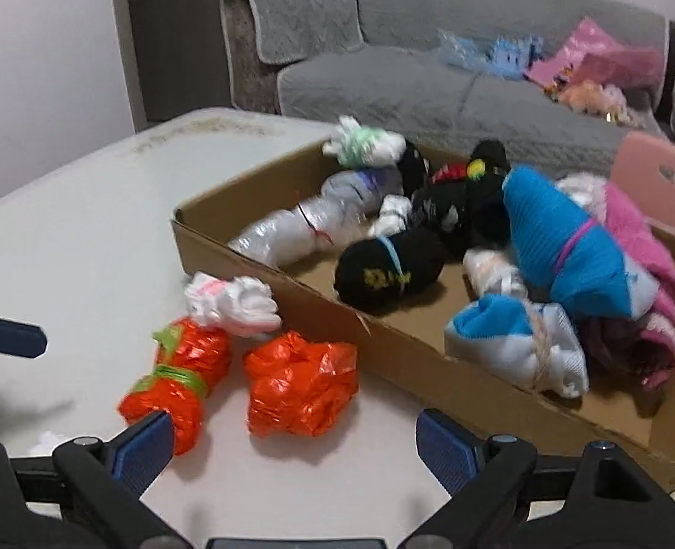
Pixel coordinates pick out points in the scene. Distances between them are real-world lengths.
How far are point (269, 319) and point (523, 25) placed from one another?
4.991 feet

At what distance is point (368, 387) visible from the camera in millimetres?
227

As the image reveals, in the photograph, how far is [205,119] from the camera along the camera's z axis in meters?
0.634

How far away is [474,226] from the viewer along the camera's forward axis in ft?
0.914

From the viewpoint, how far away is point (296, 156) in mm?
355

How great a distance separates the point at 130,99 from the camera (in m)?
1.467

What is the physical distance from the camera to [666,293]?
20.5 centimetres

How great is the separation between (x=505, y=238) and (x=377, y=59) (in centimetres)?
132.0

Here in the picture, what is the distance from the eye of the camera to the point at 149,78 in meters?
2.291

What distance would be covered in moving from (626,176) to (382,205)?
0.702 m

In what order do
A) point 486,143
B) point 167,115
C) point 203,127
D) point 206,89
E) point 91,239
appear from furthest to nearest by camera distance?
point 167,115 → point 206,89 → point 203,127 → point 91,239 → point 486,143

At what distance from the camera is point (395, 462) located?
0.191 m

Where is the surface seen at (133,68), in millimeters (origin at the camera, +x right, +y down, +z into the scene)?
(-725, -777, 1427)

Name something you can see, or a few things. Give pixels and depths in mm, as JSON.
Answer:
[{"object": "cardboard box", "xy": [420, 365], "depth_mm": 190}]

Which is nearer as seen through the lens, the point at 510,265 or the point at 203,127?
the point at 510,265

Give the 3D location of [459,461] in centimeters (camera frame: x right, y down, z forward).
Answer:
(3.1, 4.5, 10.1)

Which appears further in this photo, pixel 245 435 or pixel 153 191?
pixel 153 191

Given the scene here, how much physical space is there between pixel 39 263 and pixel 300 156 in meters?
0.243
